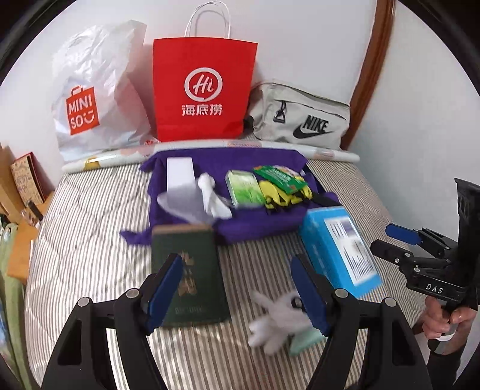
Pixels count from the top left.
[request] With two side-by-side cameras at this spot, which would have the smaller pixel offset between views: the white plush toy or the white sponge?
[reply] The white sponge.
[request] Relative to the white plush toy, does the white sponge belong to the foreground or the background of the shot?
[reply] The background.
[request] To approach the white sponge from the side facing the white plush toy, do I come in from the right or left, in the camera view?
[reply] Right.
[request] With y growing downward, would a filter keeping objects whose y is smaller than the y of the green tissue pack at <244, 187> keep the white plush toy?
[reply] No.
